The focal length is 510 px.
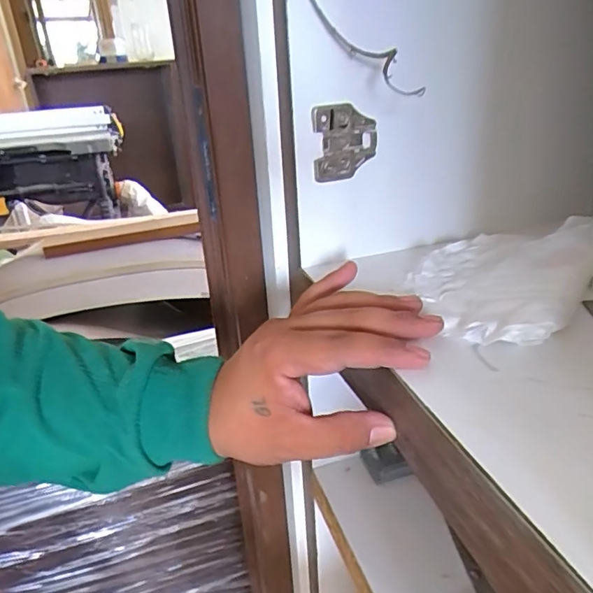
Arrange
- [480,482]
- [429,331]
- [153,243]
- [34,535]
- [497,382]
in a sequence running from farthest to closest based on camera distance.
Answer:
[153,243], [34,535], [429,331], [497,382], [480,482]

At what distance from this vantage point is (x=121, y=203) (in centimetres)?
209.2

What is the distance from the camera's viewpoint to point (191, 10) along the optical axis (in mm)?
393

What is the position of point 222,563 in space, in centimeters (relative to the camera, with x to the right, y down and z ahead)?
(-11.6, 42.0, 80.1)

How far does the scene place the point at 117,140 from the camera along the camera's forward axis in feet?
6.210

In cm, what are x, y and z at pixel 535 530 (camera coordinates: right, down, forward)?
(8.7, 8.5, 18.5)

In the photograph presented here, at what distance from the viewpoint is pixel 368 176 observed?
0.399 metres

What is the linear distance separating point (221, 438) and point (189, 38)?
0.321 metres

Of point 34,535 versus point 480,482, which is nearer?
point 480,482

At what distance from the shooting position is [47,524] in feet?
2.173

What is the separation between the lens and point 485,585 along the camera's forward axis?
1.255 feet

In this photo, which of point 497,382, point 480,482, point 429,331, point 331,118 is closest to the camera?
point 480,482

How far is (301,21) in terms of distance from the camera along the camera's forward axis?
1.282 ft

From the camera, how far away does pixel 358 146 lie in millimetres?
382

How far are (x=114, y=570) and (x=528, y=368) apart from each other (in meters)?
0.701

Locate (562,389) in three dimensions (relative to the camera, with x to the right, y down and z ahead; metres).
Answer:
(0.133, 0.047, 0.255)

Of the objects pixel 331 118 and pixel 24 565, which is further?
pixel 24 565

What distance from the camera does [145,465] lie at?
32.2cm

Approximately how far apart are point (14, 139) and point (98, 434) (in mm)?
1885

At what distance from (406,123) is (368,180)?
57mm

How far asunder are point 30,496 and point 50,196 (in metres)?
1.556

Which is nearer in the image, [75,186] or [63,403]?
[63,403]

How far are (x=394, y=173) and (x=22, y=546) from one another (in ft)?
2.160
